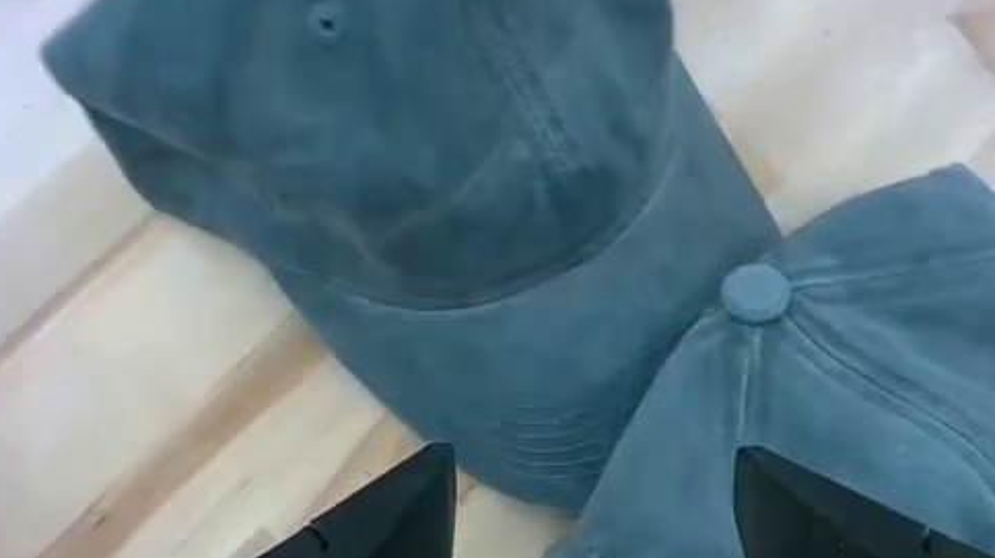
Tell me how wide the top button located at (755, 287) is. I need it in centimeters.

Roughly 1.7 centimeters.

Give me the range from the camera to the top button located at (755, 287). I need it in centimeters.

Roughly 16.7 centimeters.

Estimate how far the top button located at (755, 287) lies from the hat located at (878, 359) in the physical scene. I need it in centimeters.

Roughly 3.6 centimeters.

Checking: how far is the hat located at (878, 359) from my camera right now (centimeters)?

Roughly 16.7 centimeters.

